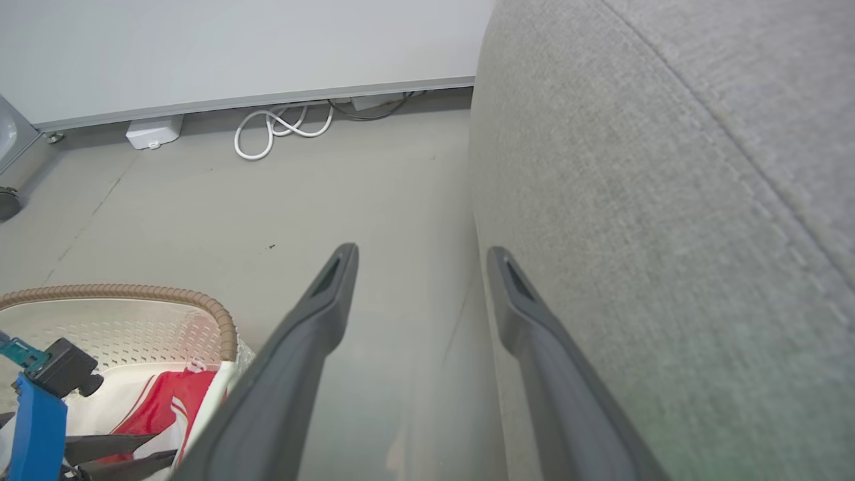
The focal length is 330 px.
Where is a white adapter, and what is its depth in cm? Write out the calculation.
Location: (154, 129)
Opposite edges: (126, 137), (180, 130)
Size in pixels = √((180 − 126)² + (137 − 130)²) = 54 px
Physical size ≈ 10.3 cm
Distance from the camera = focal length × physical size ÷ size in pixels = 330 × 10.3 ÷ 54 = 62.9 cm
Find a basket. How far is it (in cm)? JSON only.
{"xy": [133, 293], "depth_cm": 27.5}
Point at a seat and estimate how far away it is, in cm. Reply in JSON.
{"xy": [667, 200], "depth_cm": 9.2}
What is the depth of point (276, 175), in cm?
58.4
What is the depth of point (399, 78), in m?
0.596
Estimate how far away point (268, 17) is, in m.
0.499
